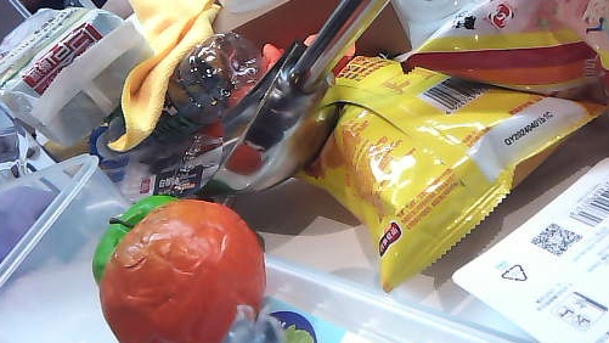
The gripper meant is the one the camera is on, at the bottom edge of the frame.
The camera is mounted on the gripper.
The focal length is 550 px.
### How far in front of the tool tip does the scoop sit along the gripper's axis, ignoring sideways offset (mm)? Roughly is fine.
Roughly 206 mm ahead of the tips.

